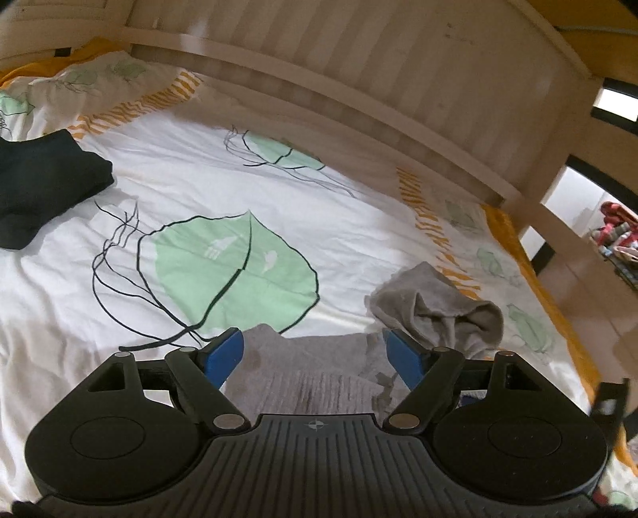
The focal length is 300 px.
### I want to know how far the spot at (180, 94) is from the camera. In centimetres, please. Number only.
77.7

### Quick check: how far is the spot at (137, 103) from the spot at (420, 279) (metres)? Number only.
0.813

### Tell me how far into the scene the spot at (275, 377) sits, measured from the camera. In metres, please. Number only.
0.252

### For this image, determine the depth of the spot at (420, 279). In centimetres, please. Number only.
46.5

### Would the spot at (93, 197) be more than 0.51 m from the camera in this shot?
no

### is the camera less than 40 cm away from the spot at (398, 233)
no

